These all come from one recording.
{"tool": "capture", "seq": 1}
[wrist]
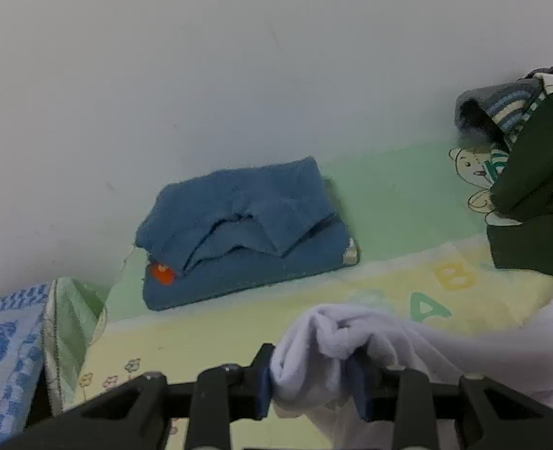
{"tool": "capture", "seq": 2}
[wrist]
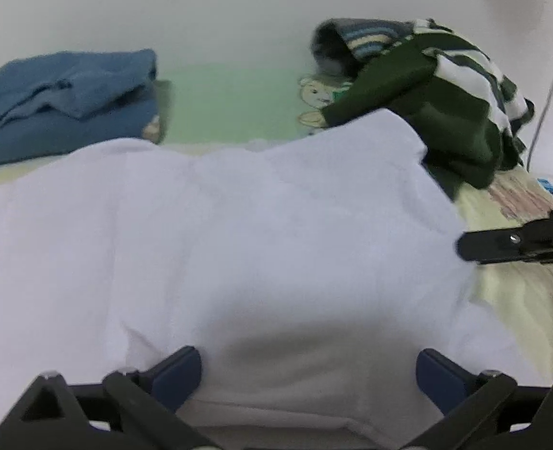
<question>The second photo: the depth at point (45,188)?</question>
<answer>23 cm</answer>
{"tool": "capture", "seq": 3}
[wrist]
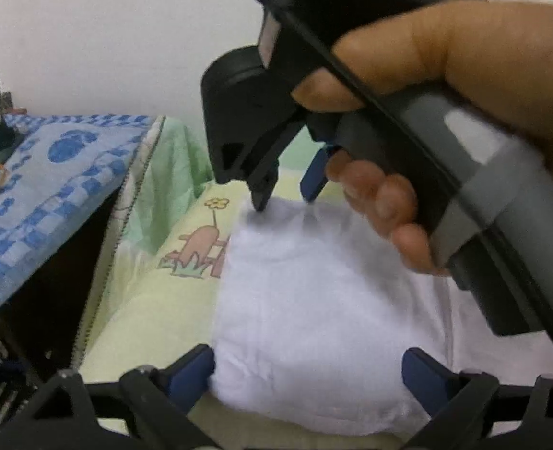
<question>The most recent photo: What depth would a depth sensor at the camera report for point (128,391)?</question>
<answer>8 cm</answer>
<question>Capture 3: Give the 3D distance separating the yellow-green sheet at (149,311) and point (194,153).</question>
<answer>37 cm</answer>
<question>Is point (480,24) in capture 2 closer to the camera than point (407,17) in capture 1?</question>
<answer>no</answer>
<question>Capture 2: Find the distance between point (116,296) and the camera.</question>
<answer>17 cm</answer>
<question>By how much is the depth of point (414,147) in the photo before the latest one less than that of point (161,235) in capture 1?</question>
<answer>11 cm</answer>
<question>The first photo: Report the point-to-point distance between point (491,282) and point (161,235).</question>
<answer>34 cm</answer>
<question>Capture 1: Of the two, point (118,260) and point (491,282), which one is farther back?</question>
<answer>point (118,260)</answer>
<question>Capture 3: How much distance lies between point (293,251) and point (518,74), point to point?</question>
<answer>17 cm</answer>
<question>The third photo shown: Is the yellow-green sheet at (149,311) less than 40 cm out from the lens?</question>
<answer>yes</answer>
